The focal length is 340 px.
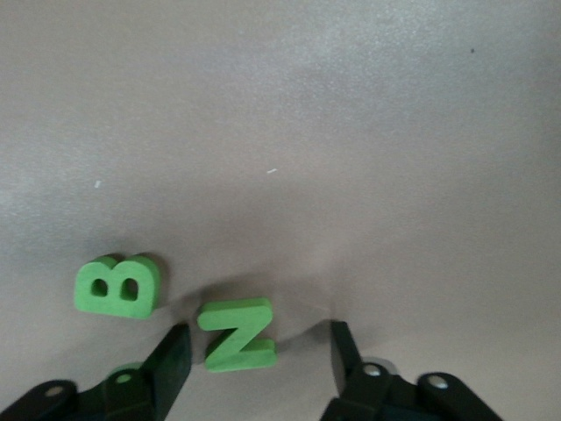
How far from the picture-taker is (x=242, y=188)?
0.141 m

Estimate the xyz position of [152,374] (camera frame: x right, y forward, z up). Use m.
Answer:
(-0.045, 0.115, -0.056)

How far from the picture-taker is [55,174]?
0.135m

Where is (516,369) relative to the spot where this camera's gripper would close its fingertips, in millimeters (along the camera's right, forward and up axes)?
(127, 3, -19)

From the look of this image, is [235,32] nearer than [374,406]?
No

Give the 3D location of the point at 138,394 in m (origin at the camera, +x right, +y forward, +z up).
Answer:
(-0.043, 0.101, -0.055)

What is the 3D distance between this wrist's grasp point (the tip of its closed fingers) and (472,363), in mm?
105

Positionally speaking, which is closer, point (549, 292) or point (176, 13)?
point (176, 13)

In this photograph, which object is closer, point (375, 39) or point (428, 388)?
point (428, 388)

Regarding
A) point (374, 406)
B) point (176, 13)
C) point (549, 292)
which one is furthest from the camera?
point (549, 292)

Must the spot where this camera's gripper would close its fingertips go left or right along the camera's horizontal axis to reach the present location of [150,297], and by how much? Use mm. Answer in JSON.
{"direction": "left", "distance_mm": 43}

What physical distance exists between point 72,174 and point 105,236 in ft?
0.092

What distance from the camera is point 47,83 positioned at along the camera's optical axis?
0.421 ft

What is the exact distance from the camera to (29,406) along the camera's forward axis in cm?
9.6

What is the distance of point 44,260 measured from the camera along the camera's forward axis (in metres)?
0.141

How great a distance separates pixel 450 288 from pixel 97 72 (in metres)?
0.175

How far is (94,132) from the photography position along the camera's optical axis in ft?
0.435

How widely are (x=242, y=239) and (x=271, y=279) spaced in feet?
0.072

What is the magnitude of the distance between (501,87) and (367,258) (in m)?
0.091

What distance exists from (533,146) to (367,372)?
120 millimetres

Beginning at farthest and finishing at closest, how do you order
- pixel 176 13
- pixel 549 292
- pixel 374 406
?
pixel 549 292 > pixel 176 13 > pixel 374 406

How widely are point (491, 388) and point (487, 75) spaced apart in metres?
0.149

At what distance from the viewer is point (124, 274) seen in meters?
0.136

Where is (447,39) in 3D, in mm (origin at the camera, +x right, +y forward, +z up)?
(66, 135, 69)

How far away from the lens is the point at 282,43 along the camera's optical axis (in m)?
0.131

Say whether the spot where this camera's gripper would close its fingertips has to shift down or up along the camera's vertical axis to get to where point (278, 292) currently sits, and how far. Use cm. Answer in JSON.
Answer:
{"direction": "up", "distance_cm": 2.4}

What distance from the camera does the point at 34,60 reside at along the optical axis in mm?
127
